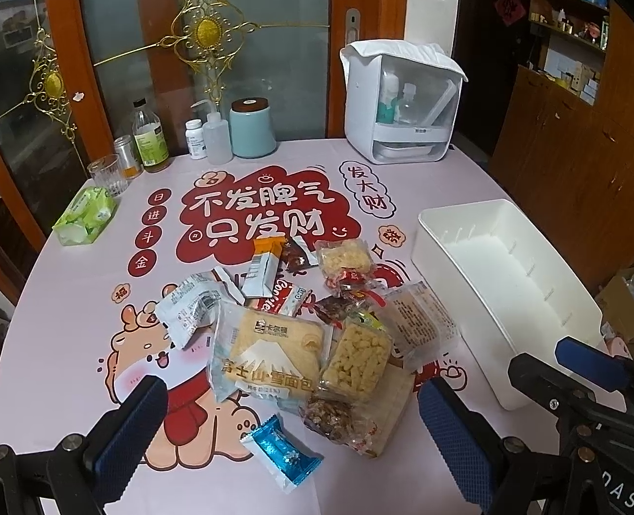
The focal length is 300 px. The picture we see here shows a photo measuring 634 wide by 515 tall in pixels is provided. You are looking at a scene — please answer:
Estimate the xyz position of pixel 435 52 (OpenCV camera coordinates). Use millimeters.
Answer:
(284, -485, 549)

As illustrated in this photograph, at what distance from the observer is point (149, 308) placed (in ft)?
1.296

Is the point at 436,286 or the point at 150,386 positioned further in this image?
the point at 436,286

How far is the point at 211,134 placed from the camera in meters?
0.631

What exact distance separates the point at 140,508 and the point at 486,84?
349.4 centimetres

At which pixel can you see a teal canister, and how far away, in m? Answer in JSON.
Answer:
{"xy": [251, 128], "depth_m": 0.647}

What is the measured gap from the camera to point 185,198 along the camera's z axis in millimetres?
586

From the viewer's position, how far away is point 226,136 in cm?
65.7

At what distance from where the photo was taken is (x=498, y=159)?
6.528ft

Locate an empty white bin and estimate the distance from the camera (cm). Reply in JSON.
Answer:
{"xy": [504, 290], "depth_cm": 45.3}

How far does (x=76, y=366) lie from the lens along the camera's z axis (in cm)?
31.2

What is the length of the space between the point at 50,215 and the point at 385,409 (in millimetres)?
1166

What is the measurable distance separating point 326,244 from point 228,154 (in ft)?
1.299

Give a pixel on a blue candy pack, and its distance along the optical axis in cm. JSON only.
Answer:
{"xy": [285, 454], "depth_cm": 25.7}

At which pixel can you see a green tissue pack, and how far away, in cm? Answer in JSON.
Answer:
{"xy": [86, 216], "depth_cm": 49.5}

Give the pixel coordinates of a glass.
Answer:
[108,175]

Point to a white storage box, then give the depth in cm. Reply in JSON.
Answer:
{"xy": [400, 103], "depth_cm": 61.7}

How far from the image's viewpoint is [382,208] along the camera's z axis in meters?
0.581

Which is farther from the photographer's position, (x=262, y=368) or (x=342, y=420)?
(x=262, y=368)

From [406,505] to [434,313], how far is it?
23.8 cm

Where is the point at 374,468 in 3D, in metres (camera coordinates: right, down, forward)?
(0.069, 0.226, 0.267)

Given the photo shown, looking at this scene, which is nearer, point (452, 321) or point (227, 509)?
point (227, 509)

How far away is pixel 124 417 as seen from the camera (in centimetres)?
6.9
